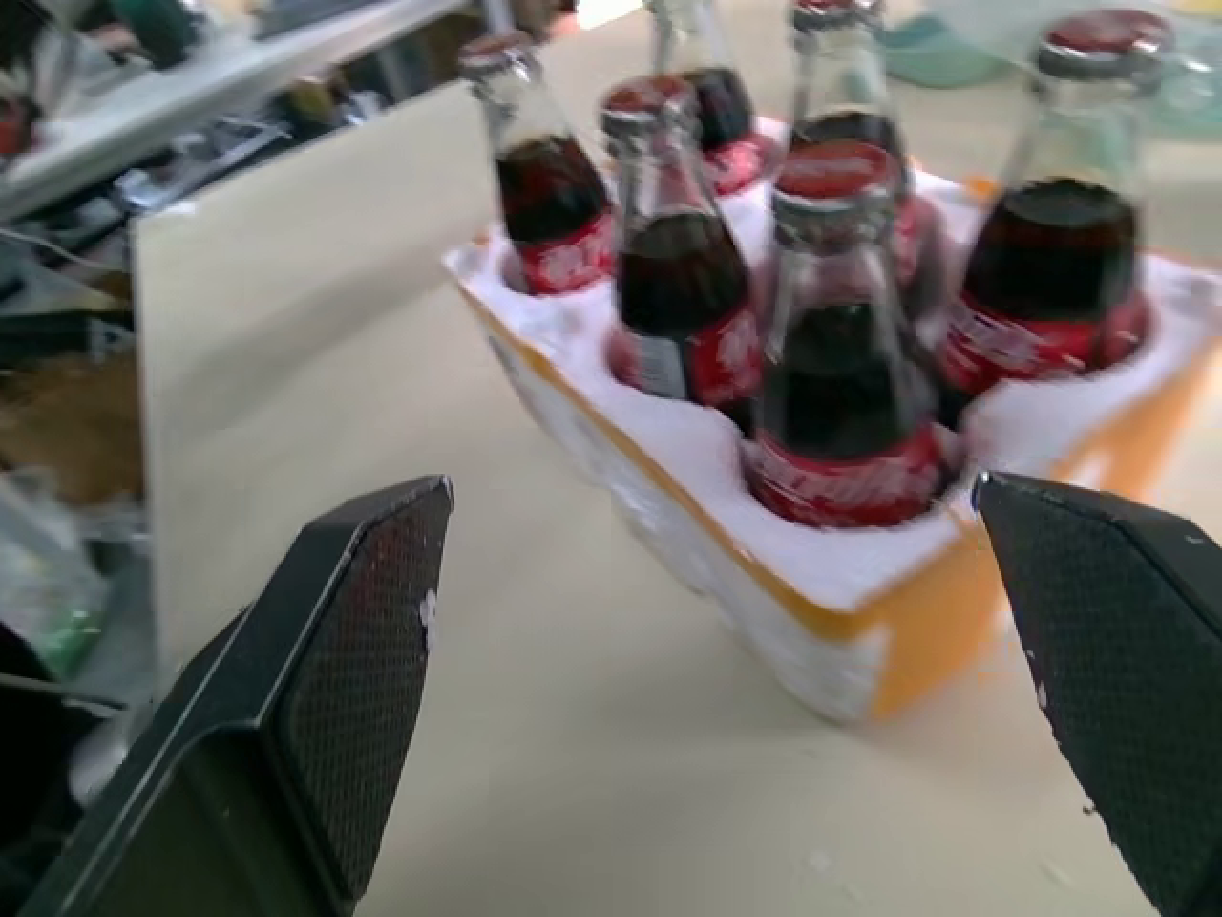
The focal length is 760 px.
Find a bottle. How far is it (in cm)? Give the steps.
Position in the image: (558, 211)
Edge pixels: (496, 174), (578, 149)
Apparent size = sqrt((578 - 496)**2 + (174 - 149)**2) = 86 px
Actual size ~ 3.3 cm
Depth = focal length * actual size / apparent size = 760 * 3.3 / 86 = 29.2 cm
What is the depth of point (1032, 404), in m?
0.186
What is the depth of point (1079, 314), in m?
0.191
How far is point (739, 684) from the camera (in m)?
0.265
